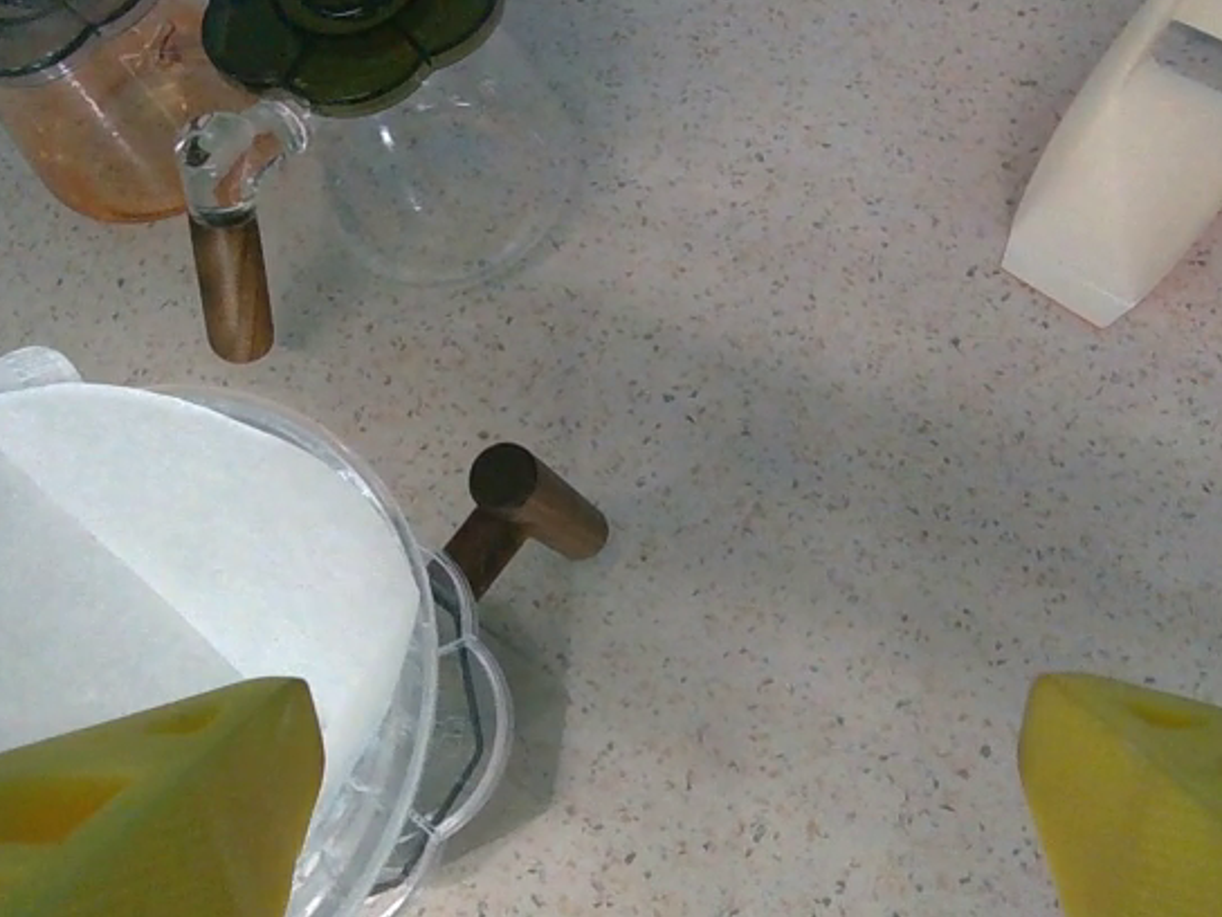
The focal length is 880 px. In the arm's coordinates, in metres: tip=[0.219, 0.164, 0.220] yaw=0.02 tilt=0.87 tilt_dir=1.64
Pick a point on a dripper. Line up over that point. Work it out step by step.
Dripper: at (423, 623)
Spot straight below the gripper: (707, 759)
Gap right in the image ~ -0.040 m
Gap up in the image ~ 0.017 m
Image right, in the arm's axes = (cos(yaw), sin(yaw)) = (cos(0.02), sin(0.02)) = (1.000, 0.020)
Image up, in the arm's axes = (-sin(yaw), cos(yaw)) = (-0.020, 1.000)
Move = gap right * image right + gap up * image up = -0.040 * (1.000, 0.020) + 0.017 * (-0.020, 1.000) = (-0.040, 0.016) m
Goal = tip + move = (0.219, 0.164) + (-0.040, 0.016) = (0.179, 0.180) m
Length of the move = sqrt((-0.040)**2 + 0.016**2) = 0.043 m
Lined up before the move (within 0.02 m)? 0.043 >= 0.02, so no
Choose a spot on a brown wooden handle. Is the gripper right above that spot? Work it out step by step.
Brown wooden handle: at (522, 513)
Spot straight below the gripper: (707, 759)
Gap right in the image ~ -0.044 m
Gap up in the image ~ 0.058 m
Image right, in the arm's axes = (cos(yaw), sin(yaw)) = (cos(0.02), sin(0.02)) = (1.000, 0.020)
Image up, in the arm's axes = (-sin(yaw), cos(yaw)) = (-0.020, 1.000)
Move = gap right * image right + gap up * image up = -0.044 * (1.000, 0.020) + 0.058 * (-0.020, 1.000) = (-0.045, 0.057) m
Goal = tip + move = (0.219, 0.164) + (-0.045, 0.057) = (0.174, 0.221) m
Length of the move = sqrt((-0.045)**2 + 0.057**2) = 0.073 m
Lined up (within 0.02 m)? 0.073 >= 0.02, so no
